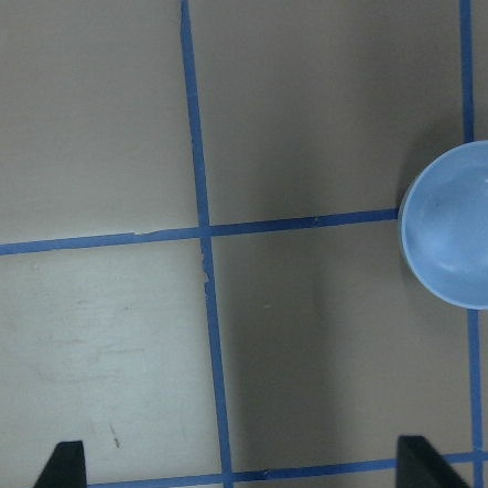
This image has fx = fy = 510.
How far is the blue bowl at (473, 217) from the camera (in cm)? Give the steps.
Physical size ~ 13.4 cm
Opposite edges: (473, 142), (473, 307)
Size in pixels = 307 - 142 = 165 px
Depth = focal length * physical size / size in pixels = 510 * 13.4 / 165 = 41.4 cm
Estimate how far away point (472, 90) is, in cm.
44.9
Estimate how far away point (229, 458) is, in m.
0.488
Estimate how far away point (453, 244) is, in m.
0.460
